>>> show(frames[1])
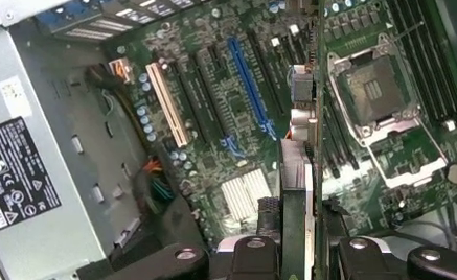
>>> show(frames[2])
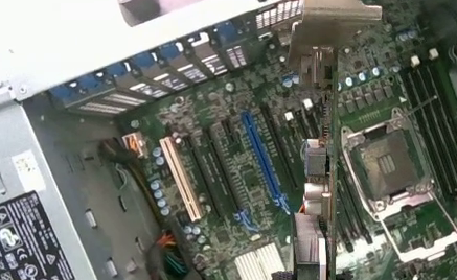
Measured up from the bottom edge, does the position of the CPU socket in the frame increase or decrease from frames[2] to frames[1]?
increase
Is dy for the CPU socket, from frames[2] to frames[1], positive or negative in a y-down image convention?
negative
